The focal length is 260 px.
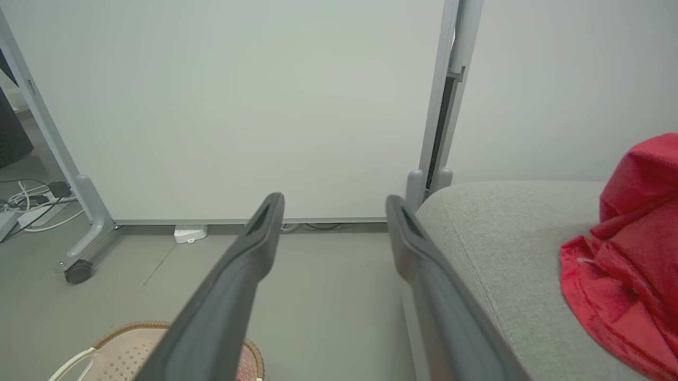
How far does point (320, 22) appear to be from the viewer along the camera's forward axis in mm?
525

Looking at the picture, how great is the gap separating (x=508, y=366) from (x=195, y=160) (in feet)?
2.519

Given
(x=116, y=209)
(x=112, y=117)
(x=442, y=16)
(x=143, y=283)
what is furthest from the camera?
(x=116, y=209)

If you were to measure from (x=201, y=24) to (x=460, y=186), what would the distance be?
0.605m

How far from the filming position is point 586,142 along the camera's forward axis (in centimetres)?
65.6

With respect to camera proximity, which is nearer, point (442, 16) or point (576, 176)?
point (442, 16)

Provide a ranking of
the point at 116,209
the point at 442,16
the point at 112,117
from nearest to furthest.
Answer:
the point at 442,16 → the point at 112,117 → the point at 116,209

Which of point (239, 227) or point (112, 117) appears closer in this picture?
point (112, 117)

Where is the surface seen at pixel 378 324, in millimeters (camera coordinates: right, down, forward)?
(97, 309, 583)

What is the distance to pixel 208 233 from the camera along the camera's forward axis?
857mm

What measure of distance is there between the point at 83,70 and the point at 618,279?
0.976 m

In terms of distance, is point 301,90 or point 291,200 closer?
point 301,90

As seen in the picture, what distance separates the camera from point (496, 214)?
35.0 centimetres

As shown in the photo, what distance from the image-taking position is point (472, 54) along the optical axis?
557 millimetres

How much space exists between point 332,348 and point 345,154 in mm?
452

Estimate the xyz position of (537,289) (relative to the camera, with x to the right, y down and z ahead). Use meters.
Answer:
(0.197, 0.099, 0.244)

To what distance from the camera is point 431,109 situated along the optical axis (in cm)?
61.9

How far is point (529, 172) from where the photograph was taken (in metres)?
0.711

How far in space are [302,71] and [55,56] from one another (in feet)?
1.864

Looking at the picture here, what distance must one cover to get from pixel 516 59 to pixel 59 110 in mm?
1103

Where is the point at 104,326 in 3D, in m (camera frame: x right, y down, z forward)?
(-0.540, 0.322, 0.575)

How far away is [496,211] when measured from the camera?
0.353 m

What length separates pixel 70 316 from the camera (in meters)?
0.592
